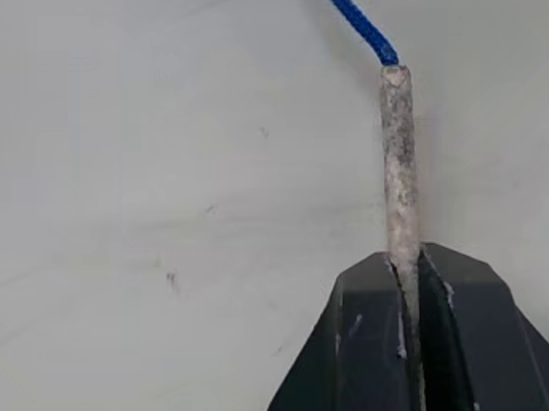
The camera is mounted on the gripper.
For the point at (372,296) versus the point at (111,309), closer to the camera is the point at (372,296).
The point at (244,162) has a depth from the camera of 11.5 centimeters.
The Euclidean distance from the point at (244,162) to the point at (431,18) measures 4.3 centimeters.
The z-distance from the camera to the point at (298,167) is 11.3 centimeters.
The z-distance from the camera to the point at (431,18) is 11.4 centimeters.
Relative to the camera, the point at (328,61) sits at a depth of 11.8 centimeters.
